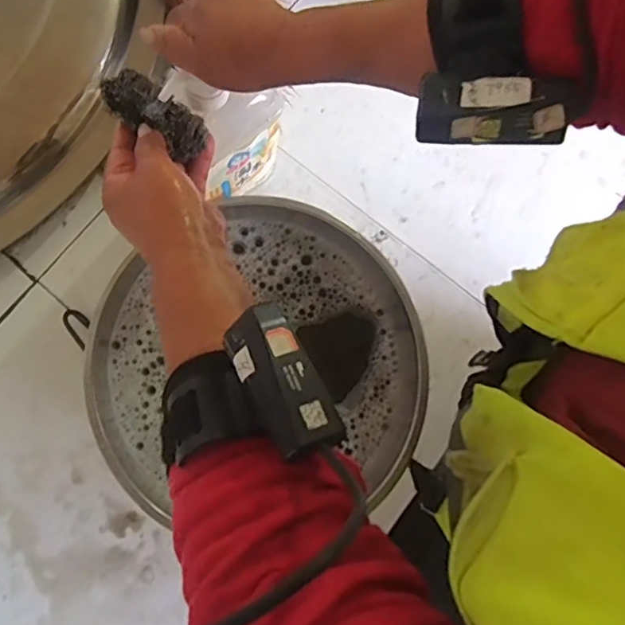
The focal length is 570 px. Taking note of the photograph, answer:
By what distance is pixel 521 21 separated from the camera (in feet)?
0.91

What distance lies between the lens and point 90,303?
61.8 centimetres

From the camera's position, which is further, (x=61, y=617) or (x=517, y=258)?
(x=517, y=258)

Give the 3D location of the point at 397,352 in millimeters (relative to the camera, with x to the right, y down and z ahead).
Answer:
(80, 32, 606)

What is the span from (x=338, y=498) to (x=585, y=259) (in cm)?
15.2

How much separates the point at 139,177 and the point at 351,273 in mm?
305

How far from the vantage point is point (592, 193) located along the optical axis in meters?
0.65

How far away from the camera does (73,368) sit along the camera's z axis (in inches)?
23.95

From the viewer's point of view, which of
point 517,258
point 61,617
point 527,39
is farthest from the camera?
point 517,258

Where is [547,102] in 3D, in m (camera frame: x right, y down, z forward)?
(0.109, -0.102, 0.274)

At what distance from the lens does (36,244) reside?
0.61 m

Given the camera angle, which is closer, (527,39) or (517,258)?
(527,39)

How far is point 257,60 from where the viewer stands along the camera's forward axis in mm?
349

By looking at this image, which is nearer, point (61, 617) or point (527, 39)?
point (527, 39)

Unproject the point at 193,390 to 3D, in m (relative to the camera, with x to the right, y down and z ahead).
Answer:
(-0.063, 0.038, 0.301)

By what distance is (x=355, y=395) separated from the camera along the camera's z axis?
0.60m

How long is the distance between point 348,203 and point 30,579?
0.51 m

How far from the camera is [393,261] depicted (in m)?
0.66

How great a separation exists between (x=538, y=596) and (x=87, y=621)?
0.52 m

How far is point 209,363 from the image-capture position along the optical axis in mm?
308

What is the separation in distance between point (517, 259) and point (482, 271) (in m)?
0.04

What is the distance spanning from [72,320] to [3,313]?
0.08 meters

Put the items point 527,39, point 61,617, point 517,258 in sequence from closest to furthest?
point 527,39
point 61,617
point 517,258
